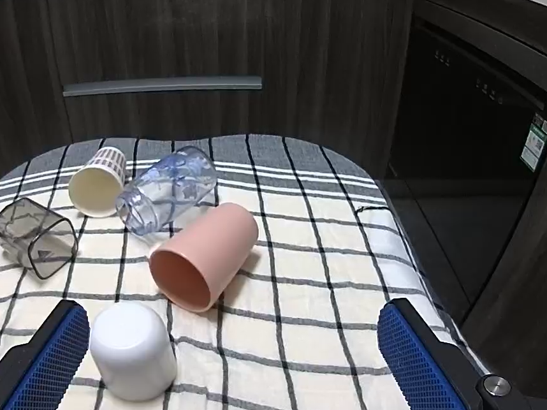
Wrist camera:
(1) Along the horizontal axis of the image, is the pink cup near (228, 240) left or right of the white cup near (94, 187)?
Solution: Right.
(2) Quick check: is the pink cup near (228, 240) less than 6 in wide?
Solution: Yes.
